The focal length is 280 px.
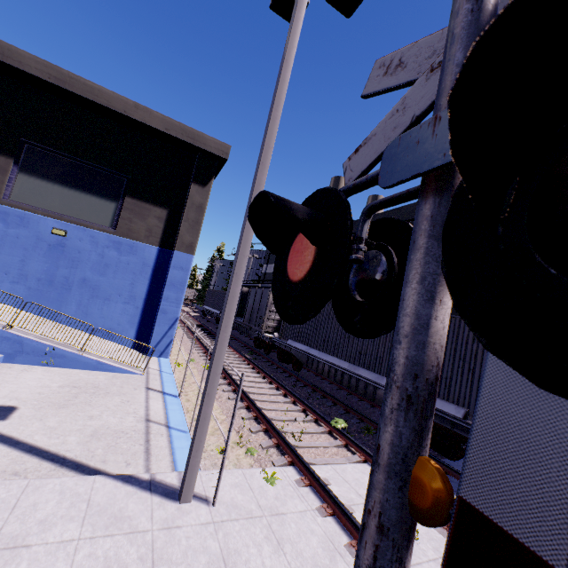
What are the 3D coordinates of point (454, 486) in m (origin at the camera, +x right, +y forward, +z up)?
(4.05, 6.73, -4.81)

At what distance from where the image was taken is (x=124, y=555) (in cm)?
333

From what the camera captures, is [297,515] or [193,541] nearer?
[193,541]

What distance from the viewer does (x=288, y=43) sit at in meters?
5.08

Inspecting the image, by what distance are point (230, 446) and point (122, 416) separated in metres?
2.72

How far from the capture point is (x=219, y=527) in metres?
4.03

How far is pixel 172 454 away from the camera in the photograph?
5723 mm

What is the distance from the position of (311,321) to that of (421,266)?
45.5 feet

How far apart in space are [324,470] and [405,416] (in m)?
6.32

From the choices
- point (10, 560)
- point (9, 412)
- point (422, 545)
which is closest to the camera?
point (10, 560)

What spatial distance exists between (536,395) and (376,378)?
10085 mm

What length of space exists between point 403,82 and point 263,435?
7.71 meters

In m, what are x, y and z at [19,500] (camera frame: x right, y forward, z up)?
(-3.52, 3.77, -2.87)

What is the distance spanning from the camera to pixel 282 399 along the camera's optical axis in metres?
10.5

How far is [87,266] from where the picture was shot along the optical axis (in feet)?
40.6

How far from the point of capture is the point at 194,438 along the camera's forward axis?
441 cm

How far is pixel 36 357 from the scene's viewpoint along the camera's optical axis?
8.90m

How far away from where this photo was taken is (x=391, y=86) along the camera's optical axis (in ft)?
6.09

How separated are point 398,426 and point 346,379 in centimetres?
1110

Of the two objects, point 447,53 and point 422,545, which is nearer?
point 447,53

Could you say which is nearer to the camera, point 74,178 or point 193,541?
point 193,541

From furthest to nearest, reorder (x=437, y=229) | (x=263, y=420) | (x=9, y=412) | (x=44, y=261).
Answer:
(x=44, y=261) > (x=263, y=420) > (x=9, y=412) > (x=437, y=229)

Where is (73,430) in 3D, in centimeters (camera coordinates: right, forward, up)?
(-431, 580, -300)
